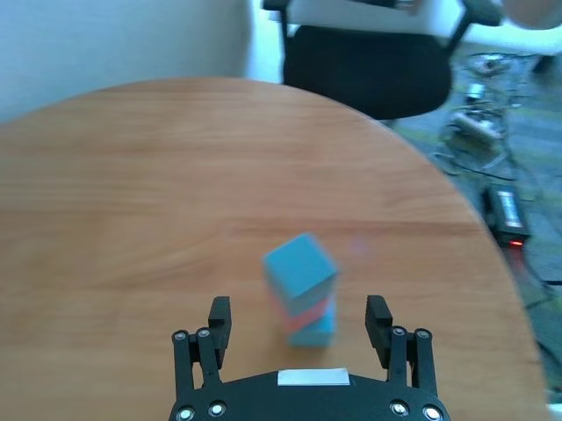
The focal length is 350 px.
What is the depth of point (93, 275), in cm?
28.5
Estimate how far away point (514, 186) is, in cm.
125.3
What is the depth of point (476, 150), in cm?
145.3
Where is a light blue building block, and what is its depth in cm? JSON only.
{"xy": [301, 272], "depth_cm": 18.7}
